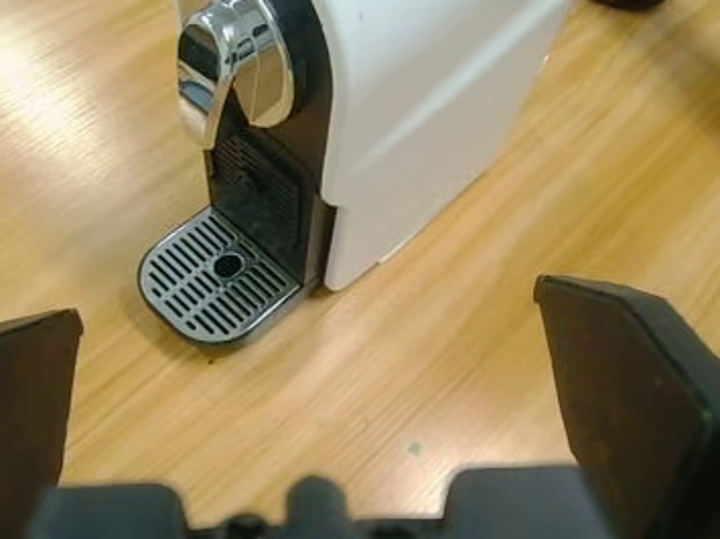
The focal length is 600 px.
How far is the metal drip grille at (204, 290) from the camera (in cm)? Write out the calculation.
Physical size ≈ 7.2 cm
Opposite edges: (170, 324), (251, 244)
Apparent size = √((251 − 170)² + (324 − 244)²) = 114 px
Distance = focal length × physical size / apparent size = 600 × 7.2 / 114 = 37.9 cm
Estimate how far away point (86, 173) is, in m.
0.42
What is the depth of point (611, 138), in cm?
47.2
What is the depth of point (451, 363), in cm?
38.1
